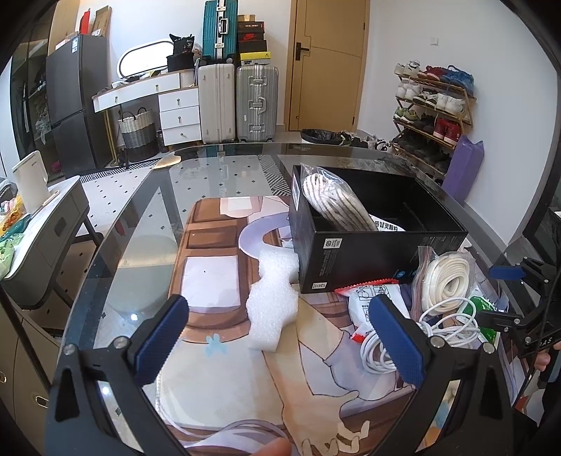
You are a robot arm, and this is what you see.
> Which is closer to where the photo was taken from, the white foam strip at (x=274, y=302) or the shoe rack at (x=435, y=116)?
white foam strip
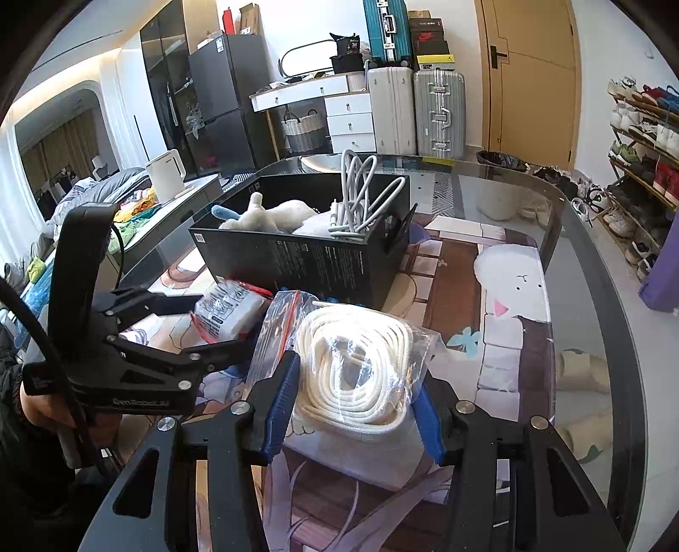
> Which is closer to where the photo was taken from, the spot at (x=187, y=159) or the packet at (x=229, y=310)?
packet at (x=229, y=310)
